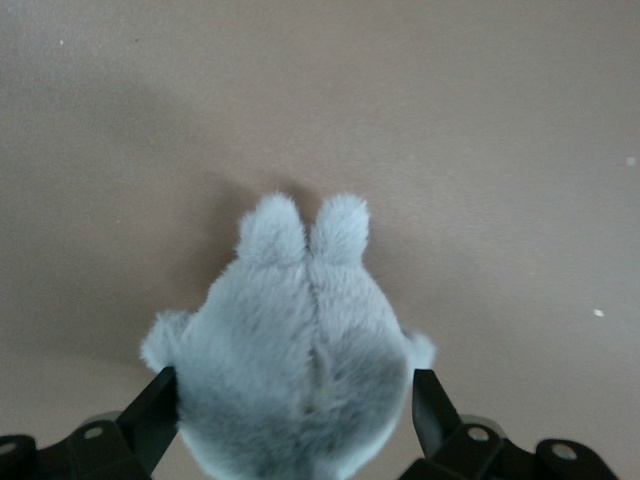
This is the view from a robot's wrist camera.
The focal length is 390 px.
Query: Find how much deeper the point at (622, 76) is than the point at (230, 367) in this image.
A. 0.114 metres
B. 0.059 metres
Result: B.
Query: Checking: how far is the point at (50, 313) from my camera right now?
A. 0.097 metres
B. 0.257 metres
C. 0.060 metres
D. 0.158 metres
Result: D.
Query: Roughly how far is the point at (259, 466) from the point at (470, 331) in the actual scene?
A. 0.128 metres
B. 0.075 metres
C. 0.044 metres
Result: A.
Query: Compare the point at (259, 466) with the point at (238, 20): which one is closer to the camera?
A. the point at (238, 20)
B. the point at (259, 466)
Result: B.
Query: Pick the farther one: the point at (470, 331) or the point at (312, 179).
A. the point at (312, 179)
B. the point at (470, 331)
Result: B.
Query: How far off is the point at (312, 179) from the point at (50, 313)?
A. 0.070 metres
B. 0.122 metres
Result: B.
